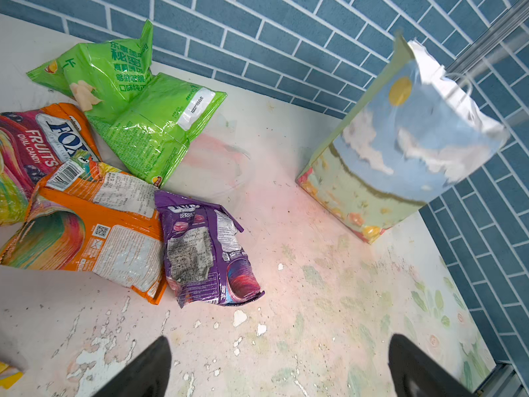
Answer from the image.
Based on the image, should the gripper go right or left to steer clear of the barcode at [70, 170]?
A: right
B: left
A
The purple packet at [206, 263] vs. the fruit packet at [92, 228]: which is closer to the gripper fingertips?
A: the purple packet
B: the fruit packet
A
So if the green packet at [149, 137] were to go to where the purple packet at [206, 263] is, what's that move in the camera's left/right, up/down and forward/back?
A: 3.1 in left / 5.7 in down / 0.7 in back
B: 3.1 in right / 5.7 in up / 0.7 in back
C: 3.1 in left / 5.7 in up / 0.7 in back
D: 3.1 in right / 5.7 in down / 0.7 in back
D
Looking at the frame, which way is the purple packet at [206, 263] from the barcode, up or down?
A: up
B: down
B
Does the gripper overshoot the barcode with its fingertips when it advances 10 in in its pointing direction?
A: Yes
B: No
A
